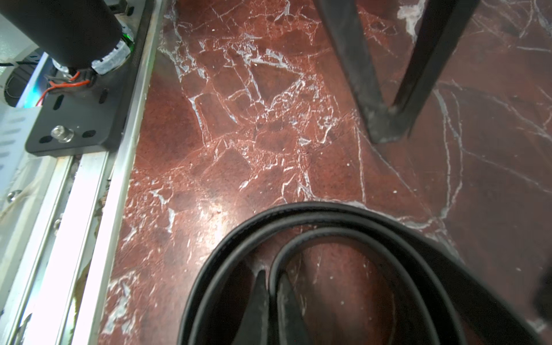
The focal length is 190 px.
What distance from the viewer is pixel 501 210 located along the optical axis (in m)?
0.113

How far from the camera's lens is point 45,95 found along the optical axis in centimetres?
17.0

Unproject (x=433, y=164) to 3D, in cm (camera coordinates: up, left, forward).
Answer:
(0.3, -10.7, 12.7)

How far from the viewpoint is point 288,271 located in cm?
11.2

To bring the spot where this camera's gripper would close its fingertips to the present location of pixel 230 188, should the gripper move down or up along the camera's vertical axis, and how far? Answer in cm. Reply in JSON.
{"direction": "up", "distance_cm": 3.9}

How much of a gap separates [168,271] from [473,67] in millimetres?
261

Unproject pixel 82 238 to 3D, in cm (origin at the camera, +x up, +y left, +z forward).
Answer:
(-4.3, 12.7, 13.0)

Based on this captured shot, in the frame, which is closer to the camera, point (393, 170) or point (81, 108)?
point (393, 170)

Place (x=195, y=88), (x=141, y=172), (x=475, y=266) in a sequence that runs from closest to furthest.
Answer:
(x=475, y=266) → (x=141, y=172) → (x=195, y=88)

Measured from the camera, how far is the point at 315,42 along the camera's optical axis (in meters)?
0.180

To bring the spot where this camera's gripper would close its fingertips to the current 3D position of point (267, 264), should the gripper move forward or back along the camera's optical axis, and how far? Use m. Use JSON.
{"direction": "forward", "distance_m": 0.019}

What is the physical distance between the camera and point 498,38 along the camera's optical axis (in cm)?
16.0

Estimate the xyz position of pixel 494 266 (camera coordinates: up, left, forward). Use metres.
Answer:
(-0.048, -0.120, 0.103)

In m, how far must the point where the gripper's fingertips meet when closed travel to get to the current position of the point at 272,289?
0.012

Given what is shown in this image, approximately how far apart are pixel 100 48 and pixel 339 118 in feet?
0.668

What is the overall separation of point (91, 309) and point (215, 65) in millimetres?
189

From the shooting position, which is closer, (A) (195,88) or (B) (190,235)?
(B) (190,235)

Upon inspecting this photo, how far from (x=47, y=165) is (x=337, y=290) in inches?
8.84

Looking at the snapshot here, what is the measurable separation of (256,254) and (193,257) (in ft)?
0.129

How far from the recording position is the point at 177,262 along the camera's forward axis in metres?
0.119

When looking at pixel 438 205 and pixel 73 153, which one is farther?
pixel 73 153

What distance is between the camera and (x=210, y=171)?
0.140 m

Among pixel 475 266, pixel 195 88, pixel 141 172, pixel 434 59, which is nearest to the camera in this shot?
pixel 434 59

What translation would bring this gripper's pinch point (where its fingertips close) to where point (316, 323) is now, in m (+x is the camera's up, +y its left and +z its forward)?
(-0.024, -0.023, 0.007)

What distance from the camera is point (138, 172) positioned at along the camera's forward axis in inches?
5.76

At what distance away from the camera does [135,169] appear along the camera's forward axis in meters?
0.147

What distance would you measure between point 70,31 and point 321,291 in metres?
0.241
